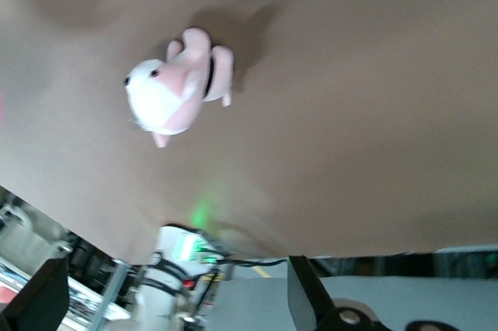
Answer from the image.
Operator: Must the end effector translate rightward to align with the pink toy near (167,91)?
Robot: No
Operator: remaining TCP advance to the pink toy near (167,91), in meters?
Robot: 0.357 meters
